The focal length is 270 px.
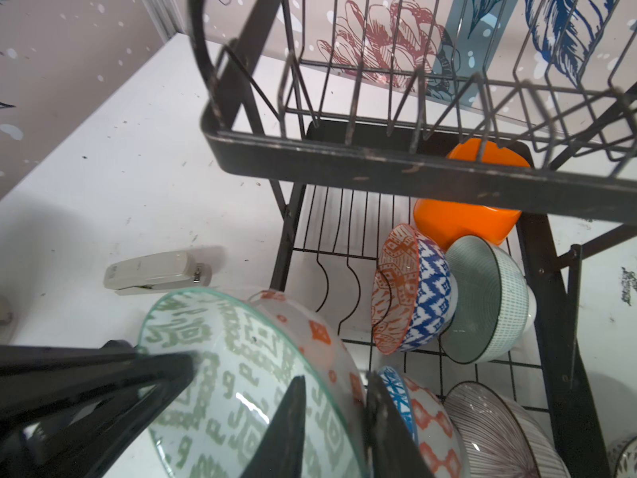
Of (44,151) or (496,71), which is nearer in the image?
(496,71)

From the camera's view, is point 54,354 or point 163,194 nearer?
point 54,354

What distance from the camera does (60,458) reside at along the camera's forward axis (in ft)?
0.398

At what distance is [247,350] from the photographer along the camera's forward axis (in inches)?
5.19

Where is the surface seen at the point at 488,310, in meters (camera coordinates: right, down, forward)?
(0.141, 0.056, 0.214)

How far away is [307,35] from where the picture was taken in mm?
505

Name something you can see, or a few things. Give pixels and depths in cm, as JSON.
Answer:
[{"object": "green-patterned bowl", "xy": [224, 351], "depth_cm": 13.6}]

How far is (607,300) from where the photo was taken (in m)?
0.303

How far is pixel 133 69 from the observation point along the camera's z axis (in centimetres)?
57.0

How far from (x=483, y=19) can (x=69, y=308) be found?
657 millimetres

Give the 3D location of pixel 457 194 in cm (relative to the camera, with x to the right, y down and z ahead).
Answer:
(5.1, -1.5, 9.4)

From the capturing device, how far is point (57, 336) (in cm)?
32.3

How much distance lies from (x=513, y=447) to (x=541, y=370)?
0.435 ft

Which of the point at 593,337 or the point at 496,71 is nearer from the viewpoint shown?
the point at 593,337

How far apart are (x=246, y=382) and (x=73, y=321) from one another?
12.38 inches

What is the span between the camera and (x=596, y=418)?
20.1 cm

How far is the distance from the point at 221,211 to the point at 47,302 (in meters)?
0.218

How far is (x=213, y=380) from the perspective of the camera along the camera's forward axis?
5.37 inches
